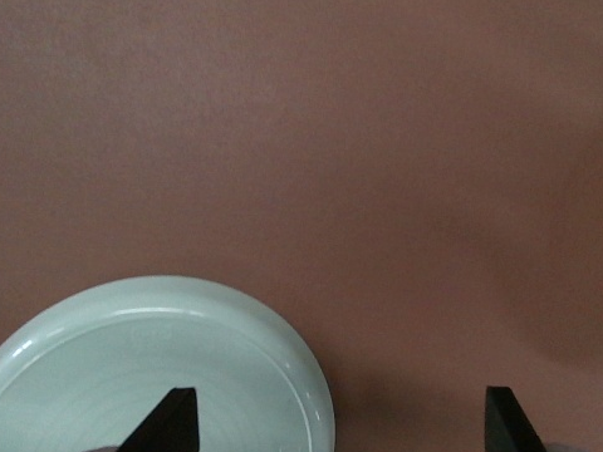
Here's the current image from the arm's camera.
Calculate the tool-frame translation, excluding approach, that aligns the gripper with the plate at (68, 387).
13.1cm to the left, then 2.4cm down

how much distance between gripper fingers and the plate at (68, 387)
14.6cm

